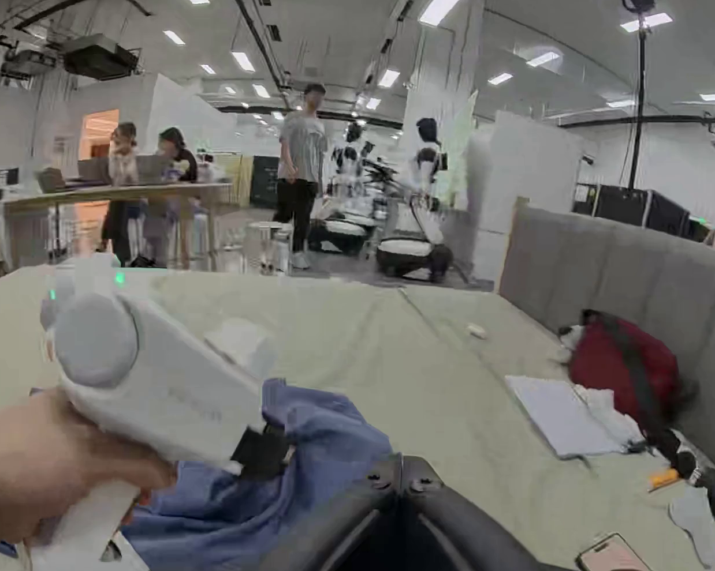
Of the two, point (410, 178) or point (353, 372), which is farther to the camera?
point (410, 178)

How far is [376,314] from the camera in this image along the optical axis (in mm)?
837

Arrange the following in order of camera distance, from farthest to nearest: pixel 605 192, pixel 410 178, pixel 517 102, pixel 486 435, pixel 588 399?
pixel 517 102, pixel 605 192, pixel 410 178, pixel 588 399, pixel 486 435

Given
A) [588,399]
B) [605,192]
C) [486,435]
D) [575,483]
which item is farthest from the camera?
[605,192]

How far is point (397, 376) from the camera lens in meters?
0.557

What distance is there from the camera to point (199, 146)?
7302 millimetres

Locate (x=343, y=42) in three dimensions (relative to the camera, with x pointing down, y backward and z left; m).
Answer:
(-6.139, -6.949, 0.583)

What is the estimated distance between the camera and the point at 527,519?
266 mm

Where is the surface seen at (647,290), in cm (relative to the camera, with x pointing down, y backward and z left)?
(-0.3, -50.2, -59.8)

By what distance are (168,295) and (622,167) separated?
8165 millimetres

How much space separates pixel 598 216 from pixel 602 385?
4.200 m

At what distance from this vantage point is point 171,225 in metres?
2.401

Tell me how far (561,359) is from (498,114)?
2.834m

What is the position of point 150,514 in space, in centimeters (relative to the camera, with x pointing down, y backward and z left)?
(21.1, -22.9, 21.3)

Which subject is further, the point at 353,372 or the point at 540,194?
the point at 540,194

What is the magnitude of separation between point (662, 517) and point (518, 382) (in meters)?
0.357

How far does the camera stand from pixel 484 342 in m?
0.724

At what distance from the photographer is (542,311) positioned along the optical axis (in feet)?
2.862

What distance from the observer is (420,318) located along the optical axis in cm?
83.6

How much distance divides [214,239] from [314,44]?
24.157ft

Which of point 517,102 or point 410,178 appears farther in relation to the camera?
point 517,102

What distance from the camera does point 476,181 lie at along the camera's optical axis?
3.156 metres

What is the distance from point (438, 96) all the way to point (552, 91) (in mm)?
3980
